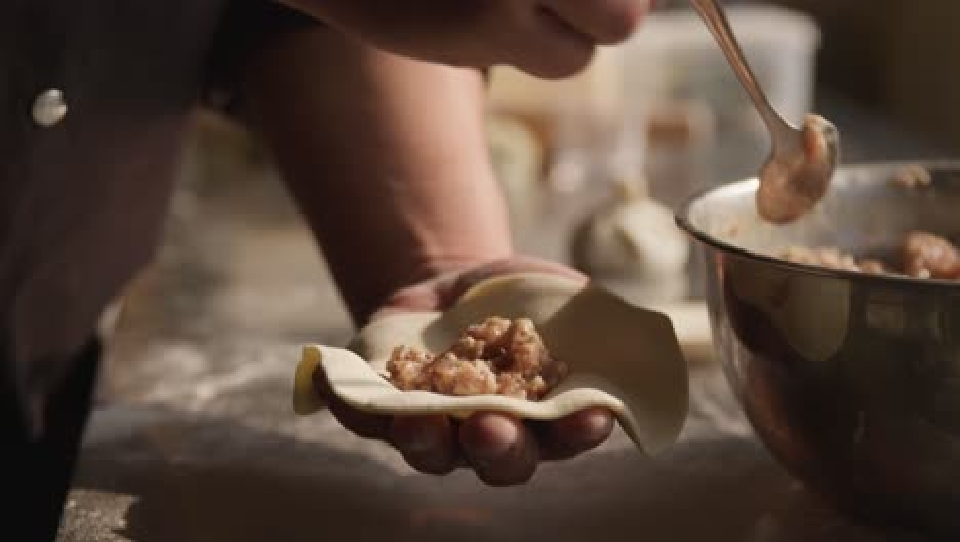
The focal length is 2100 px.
> What depth would a depth sensor at the camera report for the raw dumpling wrapper near (569, 331)?
78.6 centimetres
> From the image, estimate how long the raw dumpling wrapper near (569, 331) really is.
14.0 centimetres
